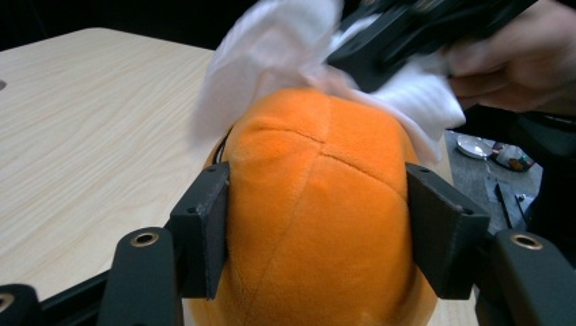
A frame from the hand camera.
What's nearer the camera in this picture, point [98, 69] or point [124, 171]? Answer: Point [124, 171].
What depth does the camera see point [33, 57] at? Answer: 0.402 metres.
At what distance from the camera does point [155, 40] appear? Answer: 0.498 metres.
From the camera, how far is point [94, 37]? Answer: 0.483 metres.
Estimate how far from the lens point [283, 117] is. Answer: 0.086 metres.
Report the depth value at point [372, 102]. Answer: 0.126 metres.
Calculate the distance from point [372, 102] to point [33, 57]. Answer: 0.490 metres.
